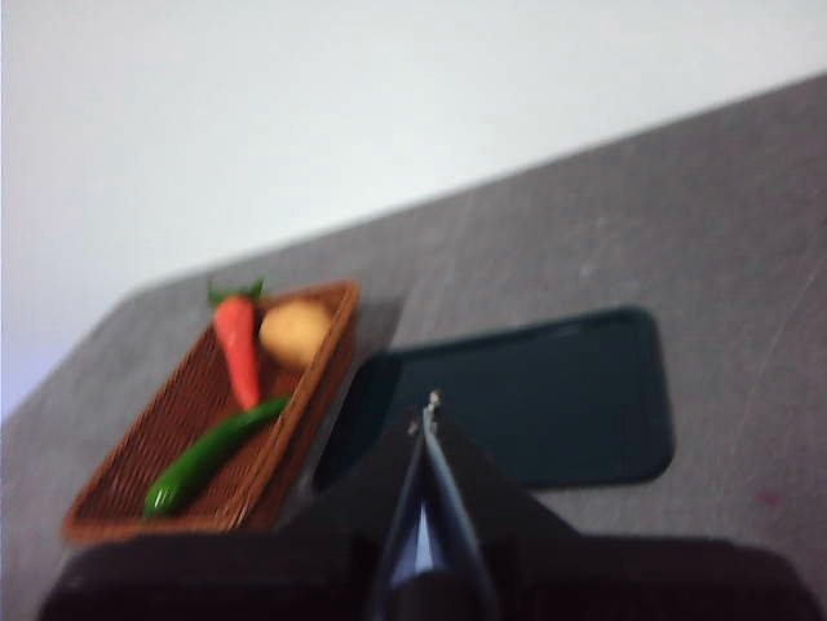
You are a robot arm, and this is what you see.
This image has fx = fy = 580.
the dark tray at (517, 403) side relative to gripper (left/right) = right
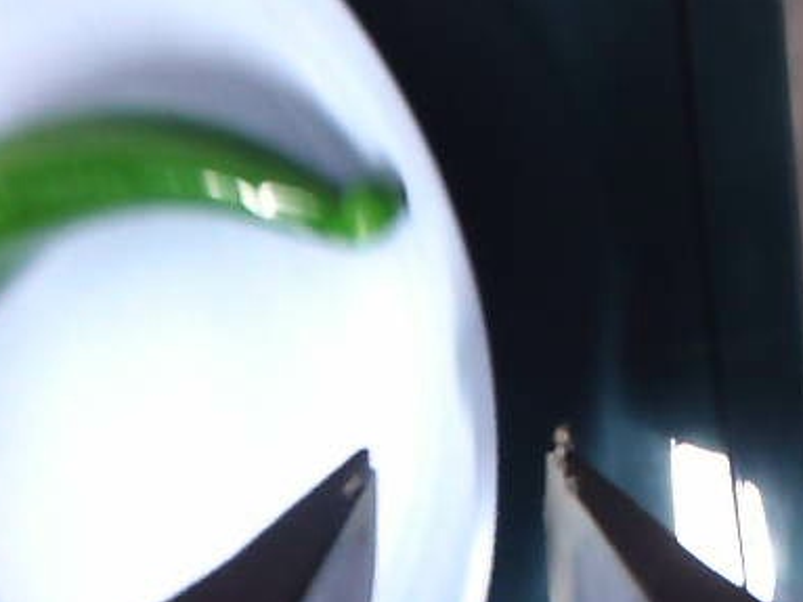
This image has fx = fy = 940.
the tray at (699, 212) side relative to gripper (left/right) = right
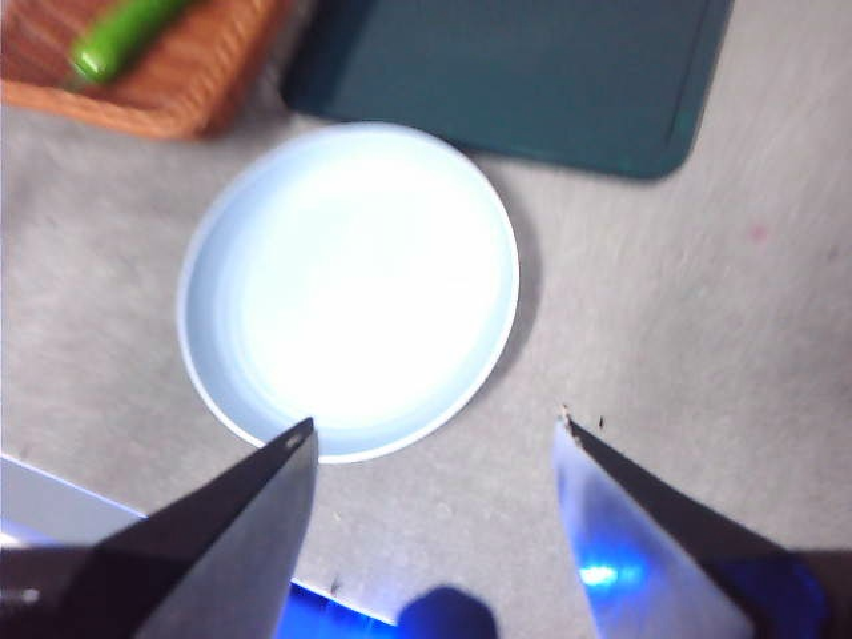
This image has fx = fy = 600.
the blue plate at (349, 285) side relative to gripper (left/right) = left
